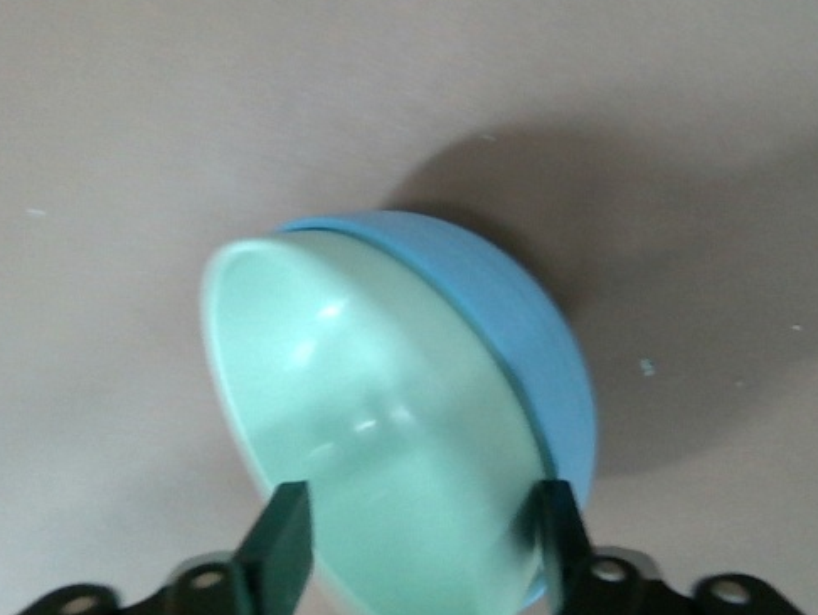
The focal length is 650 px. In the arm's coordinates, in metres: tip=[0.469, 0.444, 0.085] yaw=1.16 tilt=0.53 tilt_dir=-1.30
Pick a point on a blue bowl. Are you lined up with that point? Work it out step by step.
Blue bowl: pixel (551, 361)
Spot straight below the gripper: (533, 345)
Gap right in the image ≈ 0.021 m
Gap up in the image ≈ 0.031 m (measured in the arm's xy plane; from this camera angle, the point appears below the landing spot)
Image right, in the arm's axes = (cos(yaw), sin(yaw)) = (cos(1.16), sin(1.16)) = (0.399, 0.917)
Image up, in the arm's axes = (-sin(yaw), cos(yaw)) = (-0.917, 0.399)
Move = gap right × image right + gap up × image up = 0.021 × (0.399, 0.917) + 0.031 × (-0.917, 0.399) = (-0.020, 0.032) m
Goal = tip + move = (0.469, 0.444) + (-0.020, 0.032) = (0.449, 0.476) m
Length of the move = √((-0.020)² + 0.032²) = 0.038 m
Lined up (within 0.02 m)? 0.038 ≥ 0.02, so no
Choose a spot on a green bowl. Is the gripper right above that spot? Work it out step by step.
Green bowl: pixel (377, 440)
Spot straight below the gripper: (533, 345)
Gap right in the image ≈ -0.037 m
Gap up in the image ≈ -0.016 m
Image right, in the arm's axes = (cos(yaw), sin(yaw)) = (cos(1.16), sin(1.16)) = (0.399, 0.917)
Image up, in the arm's axes = (-sin(yaw), cos(yaw)) = (-0.917, 0.399)
Move = gap right × image right + gap up × image up = -0.037 × (0.399, 0.917) + (-0.016) × (-0.917, 0.399) = (0.000, -0.040) m
Goal = tip + move = (0.469, 0.444) + (0.000, -0.040) = (0.469, 0.404) m
Length of the move = √(0.000² + (-0.040)²) = 0.040 m
Lined up (within 0.02 m)? 0.040 ≥ 0.02, so no
